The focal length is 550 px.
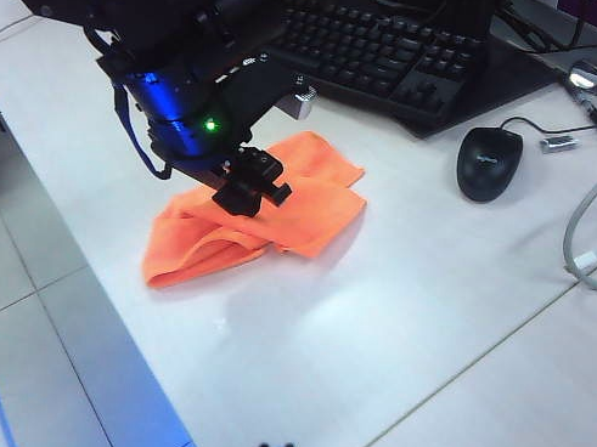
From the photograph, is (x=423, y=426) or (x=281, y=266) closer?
(x=423, y=426)

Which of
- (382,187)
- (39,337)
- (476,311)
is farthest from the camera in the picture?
(39,337)

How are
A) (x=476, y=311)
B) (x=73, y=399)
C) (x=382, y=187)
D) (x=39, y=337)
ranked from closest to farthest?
(x=476, y=311) < (x=382, y=187) < (x=73, y=399) < (x=39, y=337)

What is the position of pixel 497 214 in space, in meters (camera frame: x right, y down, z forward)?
(0.200, -0.009, 0.547)

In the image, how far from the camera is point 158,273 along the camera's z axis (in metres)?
0.51

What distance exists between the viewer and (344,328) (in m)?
0.48

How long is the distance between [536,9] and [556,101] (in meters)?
0.12

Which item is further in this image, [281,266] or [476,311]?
[281,266]

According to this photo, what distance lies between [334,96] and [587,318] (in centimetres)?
39.7

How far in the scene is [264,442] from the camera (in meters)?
0.42

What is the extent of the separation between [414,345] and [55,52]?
679 mm

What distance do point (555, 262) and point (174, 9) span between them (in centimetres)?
38.9

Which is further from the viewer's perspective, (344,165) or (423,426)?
(344,165)

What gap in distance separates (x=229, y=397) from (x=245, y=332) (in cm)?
6.0

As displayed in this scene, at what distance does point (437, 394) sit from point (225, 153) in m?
0.25

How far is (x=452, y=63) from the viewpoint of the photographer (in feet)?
2.10

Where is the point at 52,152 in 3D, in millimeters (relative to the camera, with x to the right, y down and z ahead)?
(-290, -84, 675)

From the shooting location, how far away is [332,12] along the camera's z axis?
29.05 inches

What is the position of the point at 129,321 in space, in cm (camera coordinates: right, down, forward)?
(-15.1, 8.8, 50.2)

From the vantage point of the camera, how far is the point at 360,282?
50.8 centimetres

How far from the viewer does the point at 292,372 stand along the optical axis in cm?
45.3

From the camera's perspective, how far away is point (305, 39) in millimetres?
716

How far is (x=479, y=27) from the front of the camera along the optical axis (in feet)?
2.24
